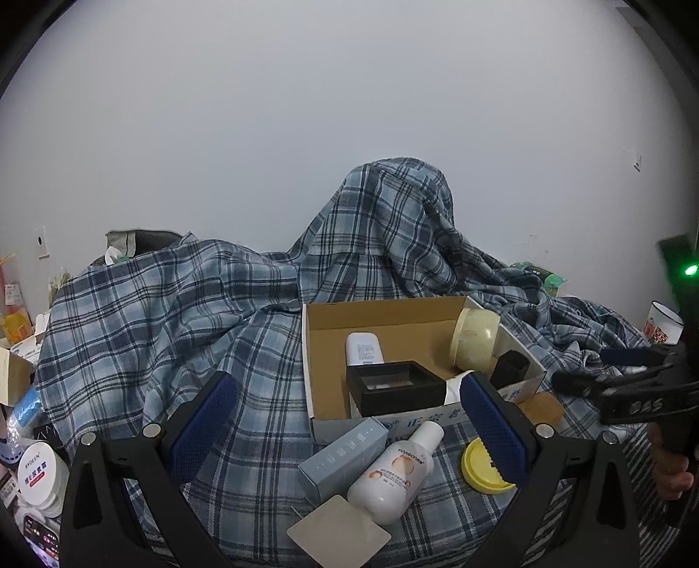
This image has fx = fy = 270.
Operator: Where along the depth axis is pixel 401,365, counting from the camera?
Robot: 24.8 centimetres
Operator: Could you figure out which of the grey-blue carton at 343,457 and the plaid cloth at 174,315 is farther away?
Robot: the plaid cloth
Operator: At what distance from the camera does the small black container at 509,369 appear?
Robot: 22.9 centimetres
